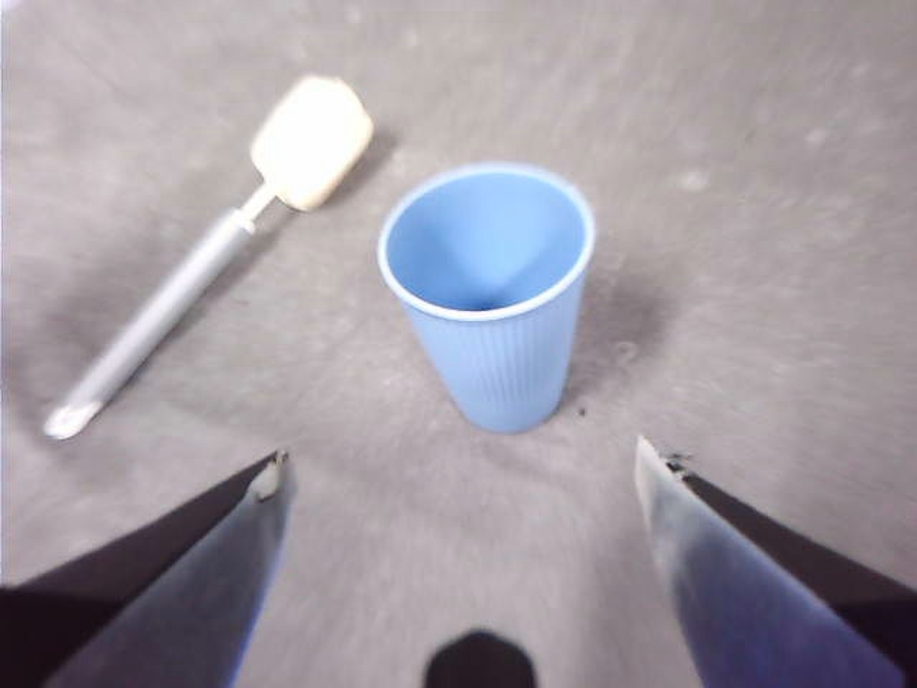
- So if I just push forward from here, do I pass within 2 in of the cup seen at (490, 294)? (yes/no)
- Yes
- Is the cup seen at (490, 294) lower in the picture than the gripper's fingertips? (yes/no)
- No
